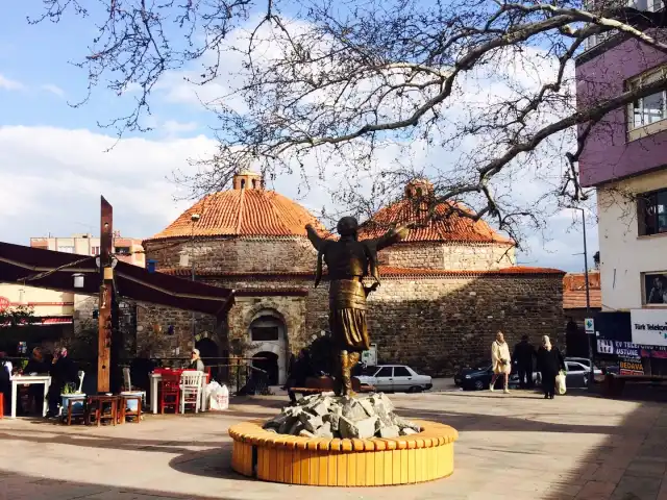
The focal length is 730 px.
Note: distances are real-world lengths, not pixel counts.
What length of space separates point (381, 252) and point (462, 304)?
14.7 feet

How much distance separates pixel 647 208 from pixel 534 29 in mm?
11169

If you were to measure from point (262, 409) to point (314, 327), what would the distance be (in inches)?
604

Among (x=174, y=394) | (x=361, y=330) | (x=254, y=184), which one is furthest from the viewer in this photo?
(x=254, y=184)

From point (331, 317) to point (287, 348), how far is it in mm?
21037

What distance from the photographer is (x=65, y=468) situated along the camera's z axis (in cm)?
712

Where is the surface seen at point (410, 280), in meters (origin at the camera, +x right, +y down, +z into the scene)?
(3.11, 1.25, 29.70)

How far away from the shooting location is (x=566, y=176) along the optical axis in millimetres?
12297

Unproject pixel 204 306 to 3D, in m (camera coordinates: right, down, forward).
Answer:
(-2.44, 1.08, 13.89)

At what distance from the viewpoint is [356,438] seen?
6.58m

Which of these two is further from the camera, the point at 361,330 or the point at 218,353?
the point at 218,353

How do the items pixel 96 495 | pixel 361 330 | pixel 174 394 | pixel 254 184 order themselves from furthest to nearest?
pixel 254 184, pixel 174 394, pixel 361 330, pixel 96 495

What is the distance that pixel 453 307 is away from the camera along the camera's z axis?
1179 inches

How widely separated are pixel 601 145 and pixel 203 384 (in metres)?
13.9

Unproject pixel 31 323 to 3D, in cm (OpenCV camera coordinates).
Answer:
(-1317, 321, 3195)

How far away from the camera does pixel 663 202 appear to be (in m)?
19.3

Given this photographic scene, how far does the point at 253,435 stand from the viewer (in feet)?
22.0

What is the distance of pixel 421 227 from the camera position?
1118 centimetres

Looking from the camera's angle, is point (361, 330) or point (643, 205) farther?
point (643, 205)

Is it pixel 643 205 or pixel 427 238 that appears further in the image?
pixel 427 238

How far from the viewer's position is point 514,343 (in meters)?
30.2

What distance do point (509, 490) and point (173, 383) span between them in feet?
25.6

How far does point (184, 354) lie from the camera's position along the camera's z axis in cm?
2841
